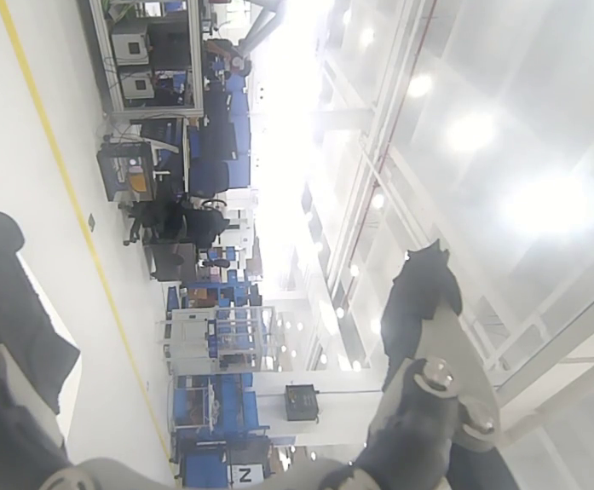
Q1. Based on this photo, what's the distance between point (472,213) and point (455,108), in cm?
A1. 140.3 centimeters

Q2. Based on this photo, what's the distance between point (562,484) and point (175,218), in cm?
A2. 505.9 centimeters

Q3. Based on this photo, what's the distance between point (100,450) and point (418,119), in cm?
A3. 585.6 centimeters

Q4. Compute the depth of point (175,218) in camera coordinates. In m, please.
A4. 3.903 meters

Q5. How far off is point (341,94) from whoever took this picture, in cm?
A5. 685.5 centimeters

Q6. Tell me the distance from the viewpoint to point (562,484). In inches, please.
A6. 189.2 inches

